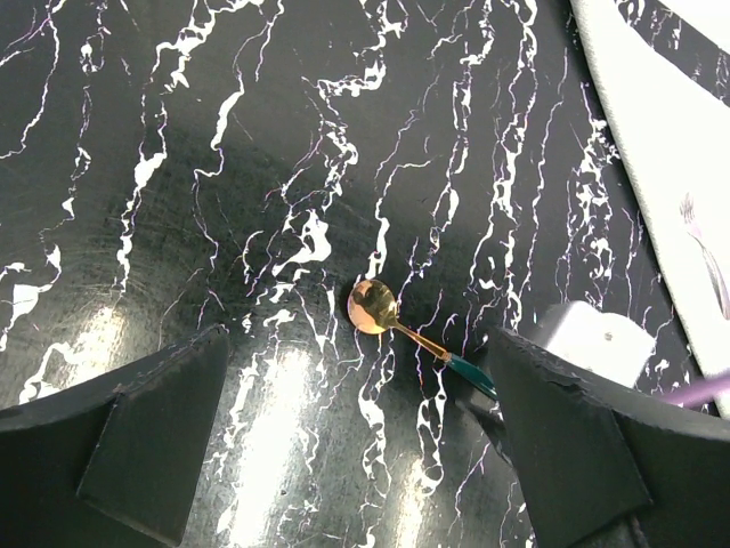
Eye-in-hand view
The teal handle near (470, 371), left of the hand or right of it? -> Right.
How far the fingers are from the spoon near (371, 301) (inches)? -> About 7.2 inches.
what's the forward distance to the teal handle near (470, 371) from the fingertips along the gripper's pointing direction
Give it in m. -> About 0.101 metres.
